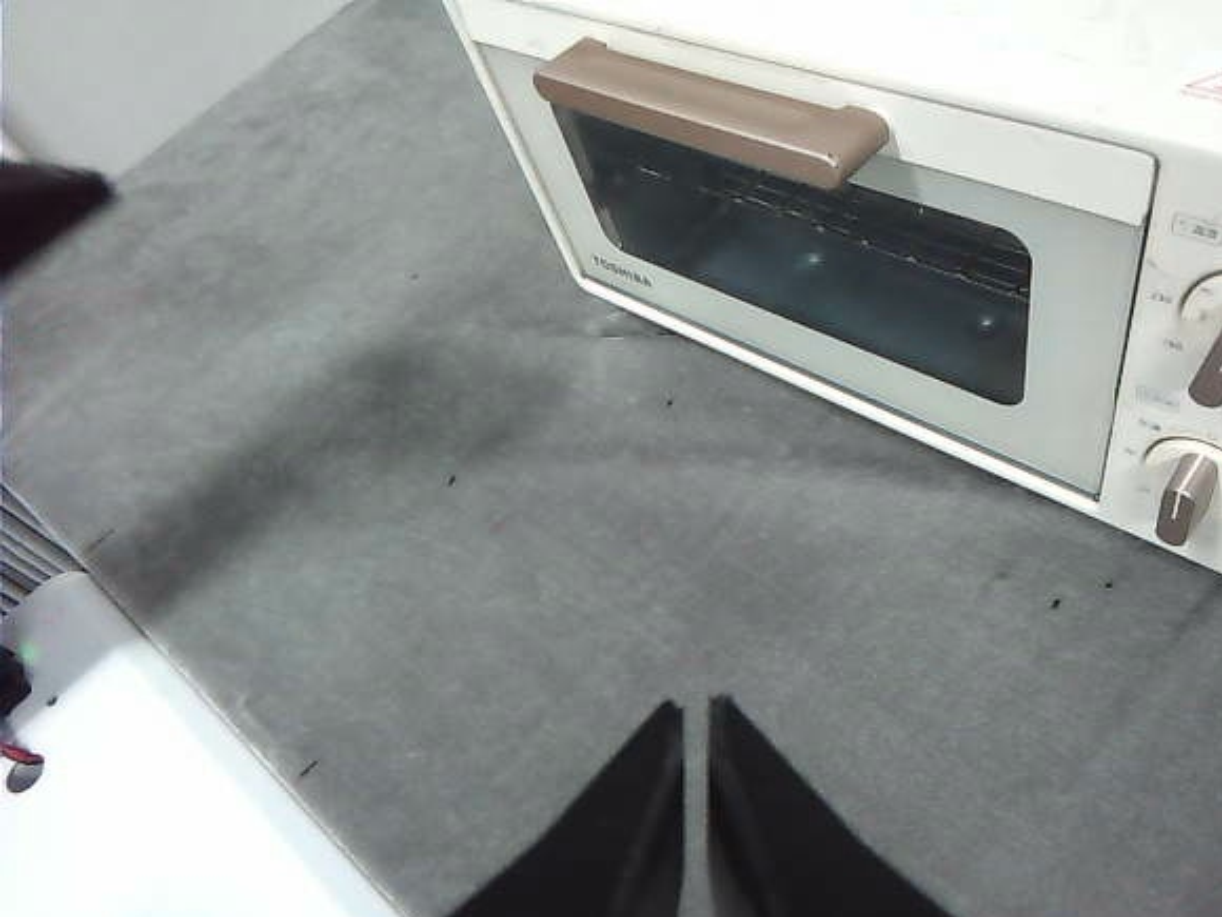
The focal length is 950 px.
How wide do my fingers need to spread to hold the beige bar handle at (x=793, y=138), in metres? 0.024
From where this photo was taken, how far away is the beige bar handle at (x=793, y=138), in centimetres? 29.7
